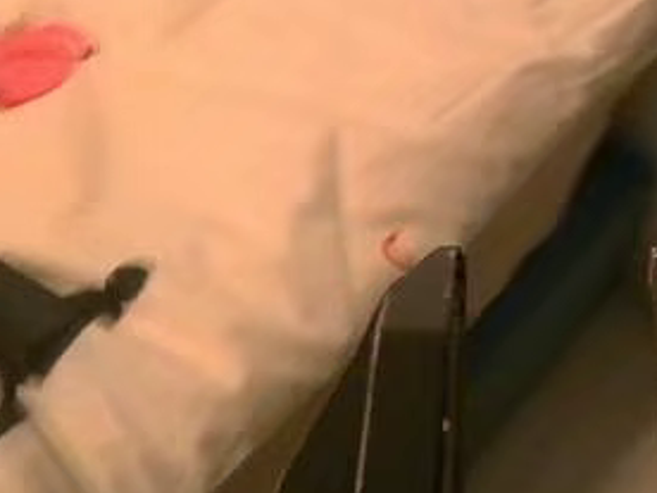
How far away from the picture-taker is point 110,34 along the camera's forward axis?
538 mm

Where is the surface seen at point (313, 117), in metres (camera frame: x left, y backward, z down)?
(0.007, -0.477, -0.062)

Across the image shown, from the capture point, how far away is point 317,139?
467 millimetres

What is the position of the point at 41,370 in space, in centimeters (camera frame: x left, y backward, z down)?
(10.9, -40.6, 4.7)

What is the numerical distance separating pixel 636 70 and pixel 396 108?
15.3cm

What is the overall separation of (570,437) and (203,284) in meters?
0.527

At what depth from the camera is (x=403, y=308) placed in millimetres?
94

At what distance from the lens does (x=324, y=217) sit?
1.454ft

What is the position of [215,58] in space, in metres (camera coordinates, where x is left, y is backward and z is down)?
(0.058, -0.520, -0.098)

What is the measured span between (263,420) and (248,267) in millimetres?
63

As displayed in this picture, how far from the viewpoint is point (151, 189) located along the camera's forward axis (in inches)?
18.16

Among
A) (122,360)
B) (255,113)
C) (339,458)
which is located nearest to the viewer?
(339,458)

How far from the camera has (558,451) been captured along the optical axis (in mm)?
853

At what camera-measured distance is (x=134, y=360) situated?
409 millimetres

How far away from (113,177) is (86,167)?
0.015 m

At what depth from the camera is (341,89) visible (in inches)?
19.20

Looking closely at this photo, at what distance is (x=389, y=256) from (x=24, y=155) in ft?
0.586

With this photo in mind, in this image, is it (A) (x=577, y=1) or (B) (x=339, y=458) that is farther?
(A) (x=577, y=1)

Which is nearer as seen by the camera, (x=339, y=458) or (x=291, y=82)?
(x=339, y=458)

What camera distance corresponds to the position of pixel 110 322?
417 millimetres

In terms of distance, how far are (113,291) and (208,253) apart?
0.041 m

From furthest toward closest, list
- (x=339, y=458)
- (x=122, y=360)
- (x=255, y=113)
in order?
(x=255, y=113) > (x=122, y=360) > (x=339, y=458)

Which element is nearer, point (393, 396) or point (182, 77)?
point (393, 396)
